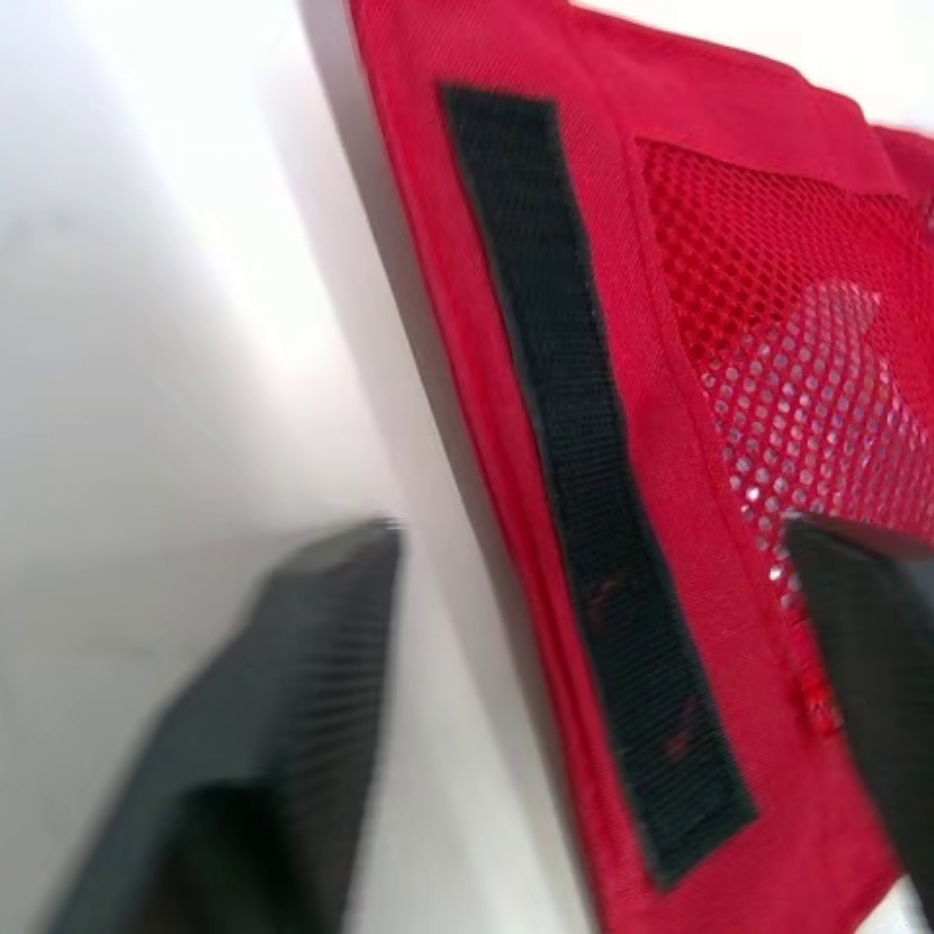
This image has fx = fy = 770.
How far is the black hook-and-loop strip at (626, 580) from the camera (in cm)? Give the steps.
True size ~ 11.7 cm
Edges: (488, 92), (704, 856)
Size in pixels = sqrt((704 - 488)**2 + (856 - 92)**2) = 794 px
Depth = focal length * true size / size in pixels = 770 * 11.7 / 794 = 11.3 cm
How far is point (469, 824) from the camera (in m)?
0.099
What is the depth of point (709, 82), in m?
0.159
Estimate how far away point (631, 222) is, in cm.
13.0
